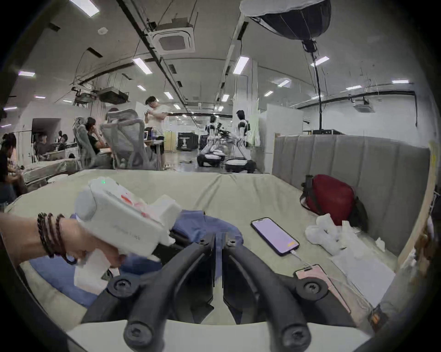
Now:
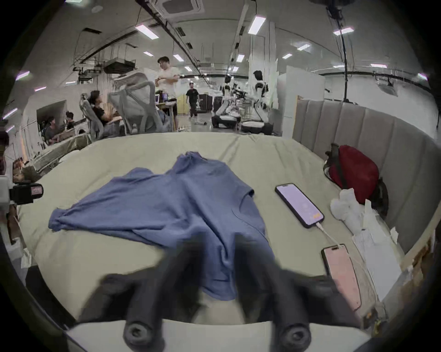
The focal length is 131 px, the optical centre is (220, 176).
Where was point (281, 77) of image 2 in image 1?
[262, 115]
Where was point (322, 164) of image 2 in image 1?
[298, 195]
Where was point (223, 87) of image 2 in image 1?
[208, 127]
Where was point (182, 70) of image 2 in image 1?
[171, 107]
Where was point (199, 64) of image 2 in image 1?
[187, 102]
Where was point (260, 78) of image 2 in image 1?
[243, 118]
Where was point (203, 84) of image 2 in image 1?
[190, 122]
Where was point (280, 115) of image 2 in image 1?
[262, 151]
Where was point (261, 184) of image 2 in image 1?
[237, 221]
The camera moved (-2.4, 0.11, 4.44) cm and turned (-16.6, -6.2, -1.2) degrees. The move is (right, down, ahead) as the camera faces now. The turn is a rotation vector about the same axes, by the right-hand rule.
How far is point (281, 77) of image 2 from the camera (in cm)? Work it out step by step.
Same point in image 1: (262, 115)
Lens distortion: too large to triangulate
Depth ≈ 233.5 cm
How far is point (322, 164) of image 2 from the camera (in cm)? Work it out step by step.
Same point in image 1: (298, 195)
Lens distortion: too large to triangulate
Depth ≈ 53.7 cm
